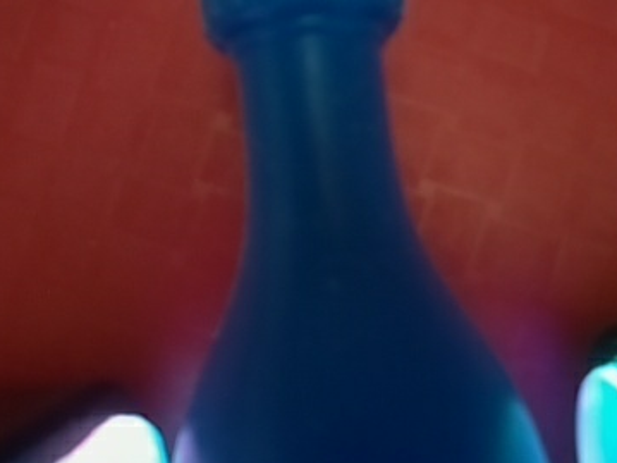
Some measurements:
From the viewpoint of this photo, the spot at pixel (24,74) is 7.9 cm away.
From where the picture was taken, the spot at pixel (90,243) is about 7.9 cm away.
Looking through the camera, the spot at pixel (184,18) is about 7.8 cm away.
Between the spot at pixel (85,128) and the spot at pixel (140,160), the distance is 0.9 cm.
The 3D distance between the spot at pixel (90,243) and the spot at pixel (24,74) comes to 2.5 cm.
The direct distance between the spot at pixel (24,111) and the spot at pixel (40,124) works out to 0.3 cm.
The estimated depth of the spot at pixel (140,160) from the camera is 7.9 cm.
